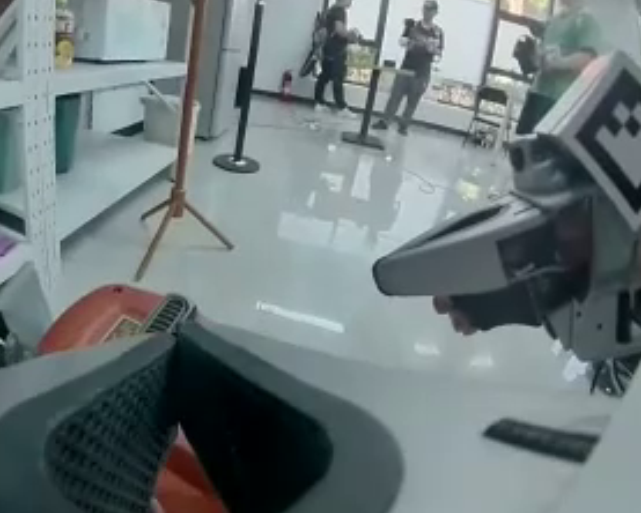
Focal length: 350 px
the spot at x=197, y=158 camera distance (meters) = 2.01
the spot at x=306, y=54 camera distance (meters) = 4.56
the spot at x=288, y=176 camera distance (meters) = 2.12
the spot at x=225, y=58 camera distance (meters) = 2.05
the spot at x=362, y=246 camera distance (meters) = 1.61
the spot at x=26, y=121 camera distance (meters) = 0.52
